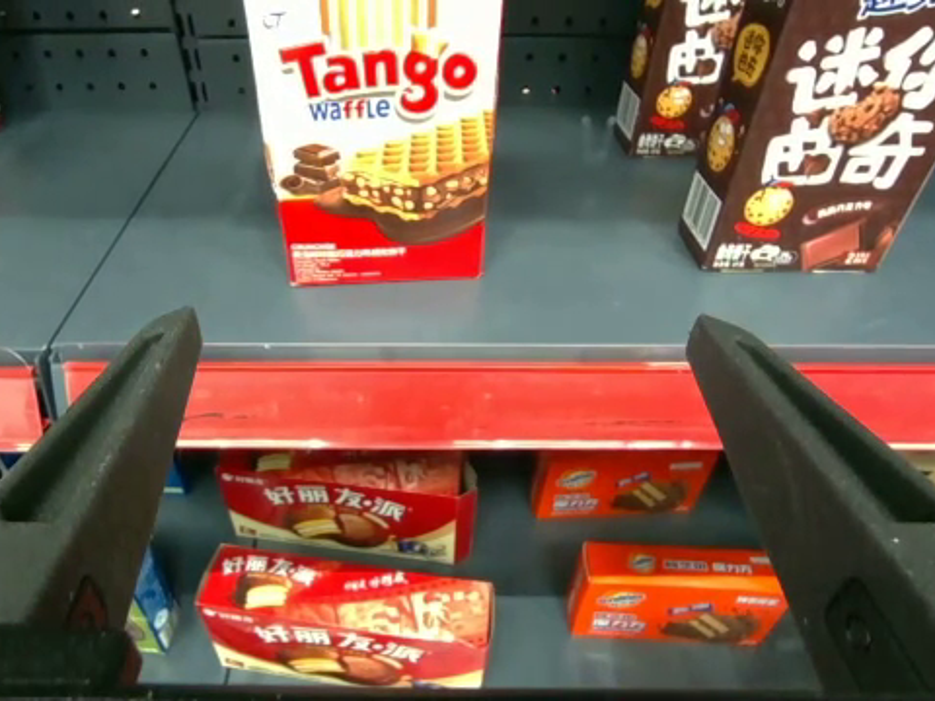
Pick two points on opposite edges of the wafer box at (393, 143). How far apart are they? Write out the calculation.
Actual size ≈ 10.5 cm
Edge pixels: (263, 143), (493, 143)
Apparent size = 493 - 263 = 230 px
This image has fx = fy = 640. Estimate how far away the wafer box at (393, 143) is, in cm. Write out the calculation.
Depth = focal length × actual size / apparent size = 640 × 10.5 / 230 = 29.2 cm
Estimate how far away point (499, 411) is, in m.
0.30
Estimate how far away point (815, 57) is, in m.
0.27
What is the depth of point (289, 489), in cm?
61.9
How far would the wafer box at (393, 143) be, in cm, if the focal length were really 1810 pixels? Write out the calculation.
Depth = focal length × actual size / apparent size = 1810 × 10.5 / 230 = 82.6 cm
